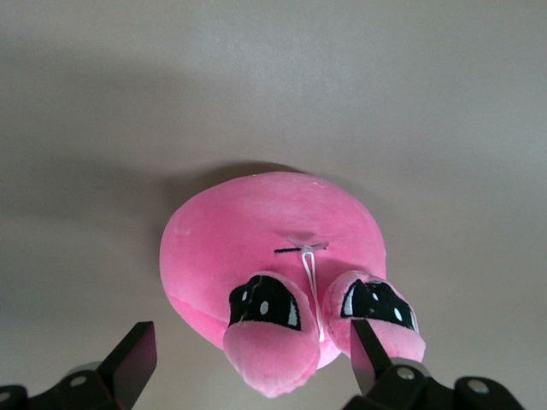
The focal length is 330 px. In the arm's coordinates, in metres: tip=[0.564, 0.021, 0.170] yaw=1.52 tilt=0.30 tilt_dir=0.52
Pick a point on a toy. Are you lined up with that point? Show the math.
Toy: at (272, 256)
Where the gripper would land: (253, 326)
Offset right in the picture ≈ 0.017 m
Offset up in the picture ≈ 0.013 m
Picture right, in the arm's axes = (cos(yaw), sin(yaw)) = (cos(1.52), sin(1.52)) = (0.051, 0.999)
Picture up, in the arm's axes = (-sin(yaw), cos(yaw)) = (-0.999, 0.051)
Move = offset right × picture right + offset up × picture up = 0.017 × (0.051, 0.999) + 0.013 × (-0.999, 0.051) = (-0.012, 0.018) m
Target = tip + move = (0.564, 0.021) + (-0.012, 0.018) = (0.552, 0.039) m
Length of the move = √((-0.012)² + 0.018²) = 0.022 m
Lined up (within 0.02 m)? 0.022 ≥ 0.02, so no
